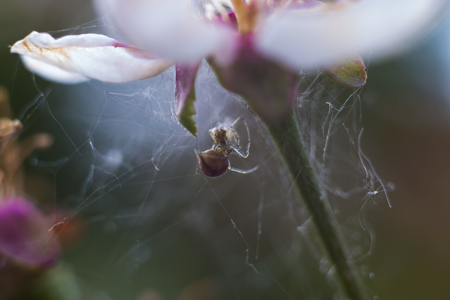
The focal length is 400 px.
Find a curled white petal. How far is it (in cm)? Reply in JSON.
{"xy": [86, 58], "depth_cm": 2.8}
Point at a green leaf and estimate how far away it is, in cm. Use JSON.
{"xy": [186, 96], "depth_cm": 2.7}
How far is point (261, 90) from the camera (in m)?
0.03
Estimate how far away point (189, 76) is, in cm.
2.7
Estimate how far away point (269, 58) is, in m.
0.03
